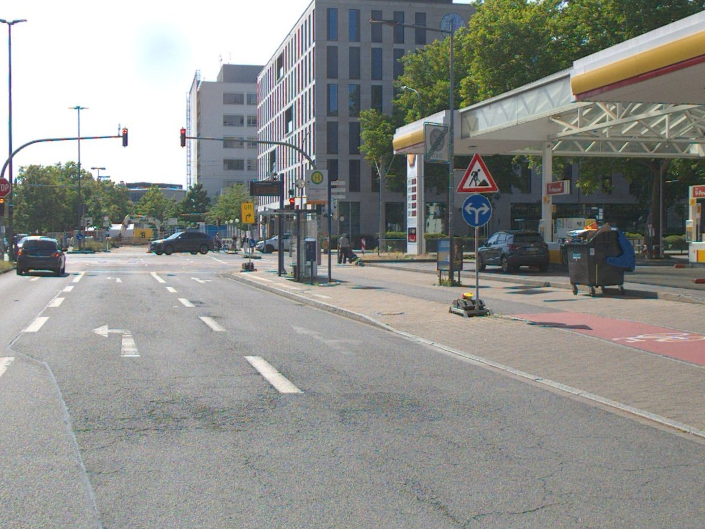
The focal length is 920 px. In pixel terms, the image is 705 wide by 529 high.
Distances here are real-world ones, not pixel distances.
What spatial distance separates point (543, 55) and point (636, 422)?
47190 millimetres

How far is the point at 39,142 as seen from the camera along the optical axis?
44330 millimetres

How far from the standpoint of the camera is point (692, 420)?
8262mm

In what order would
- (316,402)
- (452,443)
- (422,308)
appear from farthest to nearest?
1. (422,308)
2. (316,402)
3. (452,443)

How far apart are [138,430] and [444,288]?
62.0 ft

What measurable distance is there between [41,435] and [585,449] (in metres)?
4.22

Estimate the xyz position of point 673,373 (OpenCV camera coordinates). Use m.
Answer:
(3.70, 1.20, 10.71)

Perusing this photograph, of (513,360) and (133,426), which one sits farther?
(513,360)

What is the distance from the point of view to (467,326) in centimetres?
1622

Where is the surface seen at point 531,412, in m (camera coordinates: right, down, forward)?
(1.67, 1.32, 8.64)

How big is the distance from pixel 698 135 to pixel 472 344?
35.2 meters

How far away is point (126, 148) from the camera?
45.1m

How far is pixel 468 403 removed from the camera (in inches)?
355

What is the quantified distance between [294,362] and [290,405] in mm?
3160

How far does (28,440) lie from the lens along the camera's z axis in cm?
694

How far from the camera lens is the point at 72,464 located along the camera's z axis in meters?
6.16

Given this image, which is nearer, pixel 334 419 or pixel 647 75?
pixel 334 419

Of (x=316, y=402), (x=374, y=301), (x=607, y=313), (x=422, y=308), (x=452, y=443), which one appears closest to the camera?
(x=452, y=443)

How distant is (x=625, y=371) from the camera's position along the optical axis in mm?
11035

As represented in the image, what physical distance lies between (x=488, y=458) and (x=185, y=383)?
165 inches

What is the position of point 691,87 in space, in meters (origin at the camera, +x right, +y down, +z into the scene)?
(8.72, -4.34, 23.77)

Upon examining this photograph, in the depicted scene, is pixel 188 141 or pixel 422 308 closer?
pixel 422 308

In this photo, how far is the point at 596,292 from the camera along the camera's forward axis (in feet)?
73.4
